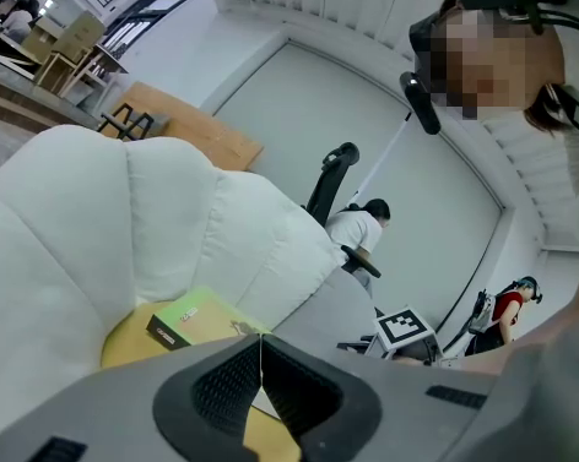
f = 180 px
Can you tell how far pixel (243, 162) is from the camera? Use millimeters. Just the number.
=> 1416
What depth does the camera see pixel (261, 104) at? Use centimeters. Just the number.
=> 172.3
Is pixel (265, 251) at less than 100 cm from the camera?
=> Yep.
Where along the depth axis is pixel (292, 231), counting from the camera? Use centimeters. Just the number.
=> 50.0
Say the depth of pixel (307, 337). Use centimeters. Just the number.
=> 39.4
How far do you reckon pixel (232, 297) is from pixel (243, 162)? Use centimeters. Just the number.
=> 126.6
